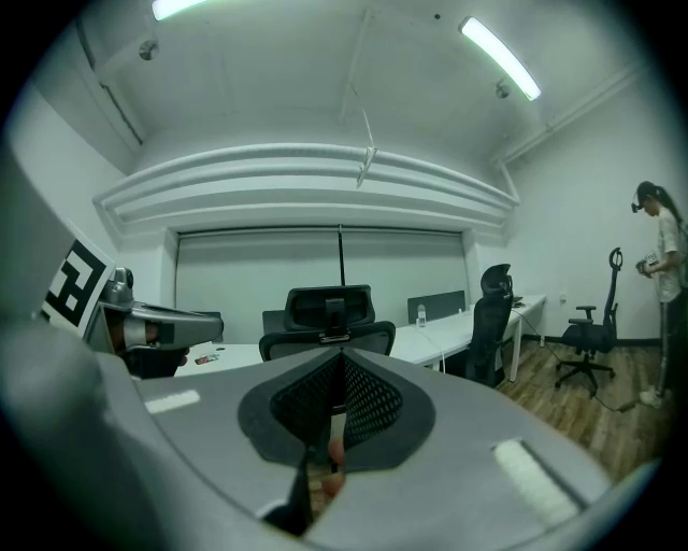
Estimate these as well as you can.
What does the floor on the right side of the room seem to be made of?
It seems to be made of wood or wood-look planks.
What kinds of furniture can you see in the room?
Office chairs and desks
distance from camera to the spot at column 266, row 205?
Roughly 133.5 centimeters.
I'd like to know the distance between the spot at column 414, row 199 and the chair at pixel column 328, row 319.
Roughly 155.5 centimeters.
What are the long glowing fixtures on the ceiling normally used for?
Lighting the room
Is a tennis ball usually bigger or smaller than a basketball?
A tennis ball is usually much smaller than a basketball.
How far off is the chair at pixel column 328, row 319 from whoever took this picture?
Roughly 47.8 centimeters.
